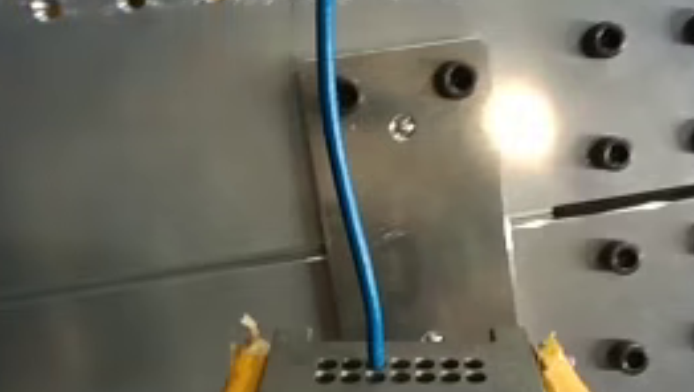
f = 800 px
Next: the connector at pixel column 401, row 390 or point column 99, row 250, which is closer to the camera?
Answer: The connector at pixel column 401, row 390
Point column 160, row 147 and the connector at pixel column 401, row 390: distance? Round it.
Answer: 0.12m
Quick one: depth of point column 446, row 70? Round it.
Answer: 0.21m
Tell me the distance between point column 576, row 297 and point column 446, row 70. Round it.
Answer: 0.08m
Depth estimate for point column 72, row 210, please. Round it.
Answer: 0.21m
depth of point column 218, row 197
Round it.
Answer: 0.21m
